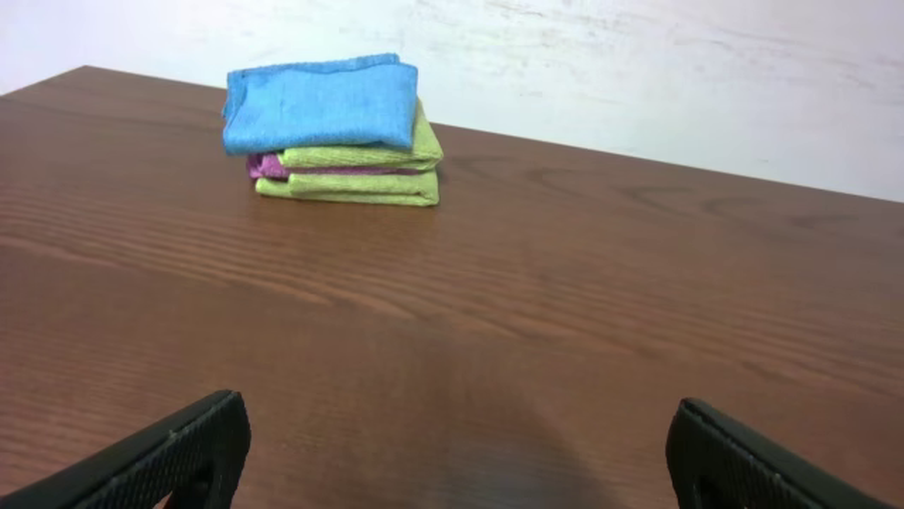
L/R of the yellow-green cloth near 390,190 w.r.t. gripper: left
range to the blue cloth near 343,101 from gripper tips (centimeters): 37.1
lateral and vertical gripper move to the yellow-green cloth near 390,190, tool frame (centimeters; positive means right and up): -6.1, -6.2
